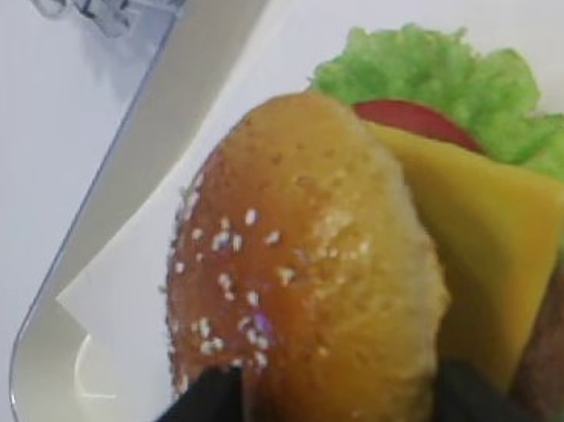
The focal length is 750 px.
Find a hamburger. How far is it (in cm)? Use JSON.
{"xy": [392, 220], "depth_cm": 11.2}
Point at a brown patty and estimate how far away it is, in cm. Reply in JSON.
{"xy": [543, 384], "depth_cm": 14.6}
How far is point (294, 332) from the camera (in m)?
0.112
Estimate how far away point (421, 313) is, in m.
0.111
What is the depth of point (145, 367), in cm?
30.5
